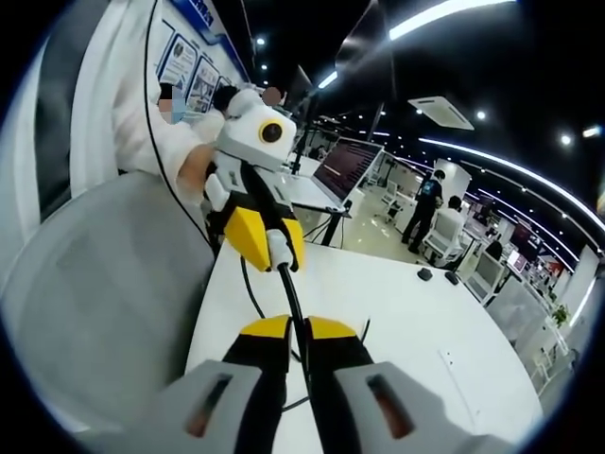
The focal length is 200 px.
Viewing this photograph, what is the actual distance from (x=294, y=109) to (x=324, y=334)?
1601mm

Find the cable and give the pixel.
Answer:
(288,288)

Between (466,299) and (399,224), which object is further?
(399,224)

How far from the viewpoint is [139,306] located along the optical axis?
0.617ft

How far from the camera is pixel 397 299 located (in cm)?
54.0

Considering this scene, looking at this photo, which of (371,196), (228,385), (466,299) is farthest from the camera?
(371,196)

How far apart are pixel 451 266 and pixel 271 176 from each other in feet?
10.67

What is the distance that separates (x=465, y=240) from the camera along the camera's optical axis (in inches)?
99.50

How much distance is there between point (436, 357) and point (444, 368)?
4.5 cm

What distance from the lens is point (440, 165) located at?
15.910 feet

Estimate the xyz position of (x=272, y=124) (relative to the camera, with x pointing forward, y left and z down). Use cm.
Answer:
(18.4, 3.0, -10.7)

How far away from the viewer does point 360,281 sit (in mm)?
574

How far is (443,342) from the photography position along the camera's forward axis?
39.3cm

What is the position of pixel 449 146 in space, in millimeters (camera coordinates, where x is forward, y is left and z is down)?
(3668, -3692, -2062)

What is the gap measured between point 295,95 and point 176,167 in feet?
4.57

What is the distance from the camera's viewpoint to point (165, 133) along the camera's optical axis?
8.49 inches

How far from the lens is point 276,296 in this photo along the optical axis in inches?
16.46

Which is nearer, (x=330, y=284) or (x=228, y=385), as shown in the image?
(x=228, y=385)

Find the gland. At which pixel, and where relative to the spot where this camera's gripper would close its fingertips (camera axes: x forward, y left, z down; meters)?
(281, 248), offset (0.017, 0.019, -0.048)
